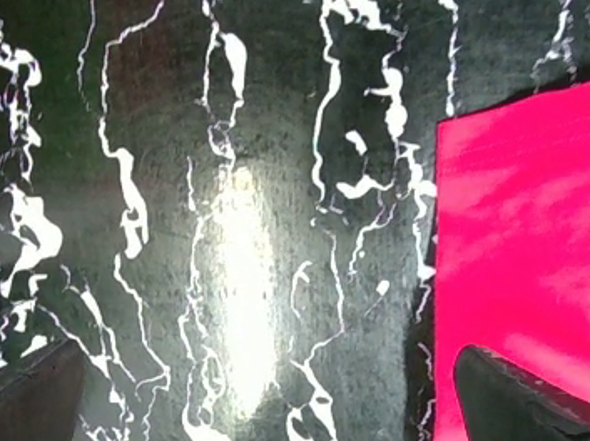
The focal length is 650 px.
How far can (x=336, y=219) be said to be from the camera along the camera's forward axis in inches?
11.86

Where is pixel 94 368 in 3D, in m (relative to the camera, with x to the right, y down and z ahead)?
(-0.105, 0.077, 0.332)

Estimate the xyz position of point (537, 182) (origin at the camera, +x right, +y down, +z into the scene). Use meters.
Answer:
(0.099, -0.015, 0.270)

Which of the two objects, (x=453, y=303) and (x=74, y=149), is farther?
(x=74, y=149)

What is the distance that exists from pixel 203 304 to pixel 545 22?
19.6cm

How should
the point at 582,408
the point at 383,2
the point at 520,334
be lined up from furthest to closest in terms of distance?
1. the point at 383,2
2. the point at 520,334
3. the point at 582,408

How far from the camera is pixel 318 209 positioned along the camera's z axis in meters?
0.302

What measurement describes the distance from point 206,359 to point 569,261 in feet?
0.571

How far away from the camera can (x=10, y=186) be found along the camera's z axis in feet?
1.048

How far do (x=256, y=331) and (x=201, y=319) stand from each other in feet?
0.092

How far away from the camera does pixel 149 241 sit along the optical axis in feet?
1.034

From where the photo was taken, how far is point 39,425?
119mm

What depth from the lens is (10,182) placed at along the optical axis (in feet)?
1.047

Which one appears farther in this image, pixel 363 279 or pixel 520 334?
pixel 363 279

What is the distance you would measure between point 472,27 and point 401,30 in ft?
0.094

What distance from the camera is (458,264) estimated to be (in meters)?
0.284

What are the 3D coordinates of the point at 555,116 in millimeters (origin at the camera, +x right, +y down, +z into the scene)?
(105, -42, 269)

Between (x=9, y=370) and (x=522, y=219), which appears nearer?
(x=9, y=370)

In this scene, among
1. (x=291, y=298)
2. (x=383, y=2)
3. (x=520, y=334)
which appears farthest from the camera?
(x=291, y=298)

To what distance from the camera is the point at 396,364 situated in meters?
0.310

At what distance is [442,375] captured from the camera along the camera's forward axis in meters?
0.273

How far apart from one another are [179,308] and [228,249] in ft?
0.130

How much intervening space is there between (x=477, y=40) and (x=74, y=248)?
21.0cm
